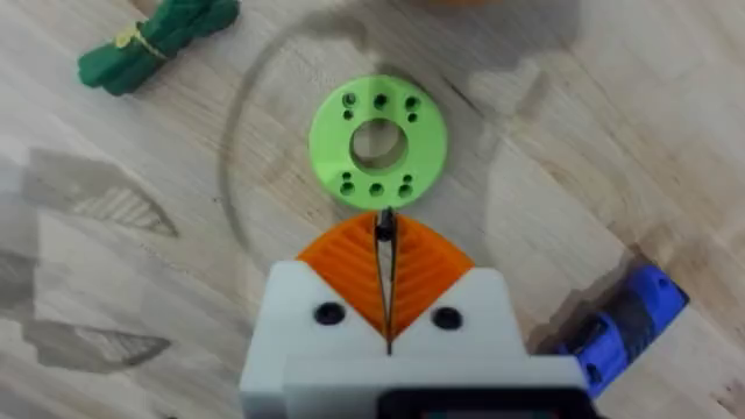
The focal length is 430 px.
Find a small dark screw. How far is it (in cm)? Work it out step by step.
Pixel: (330, 313)
Edge pixels: (314, 313), (345, 313)
Span in pixels = 345 - 314 = 31 px
Real span ≈ 1.0 cm
Depth = focal length × real span / span in pixels = 430 × 1.0 / 31 = 13.9 cm
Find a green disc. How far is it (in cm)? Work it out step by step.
Pixel: (376, 98)
Edge pixels: (310, 142), (446, 142)
Span in pixels = 446 - 310 = 136 px
Real span ≈ 8.6 cm
Depth = focal length × real span / span in pixels = 430 × 8.6 / 136 = 27.2 cm
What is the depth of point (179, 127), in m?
0.282
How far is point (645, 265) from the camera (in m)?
0.312
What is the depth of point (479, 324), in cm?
13.5
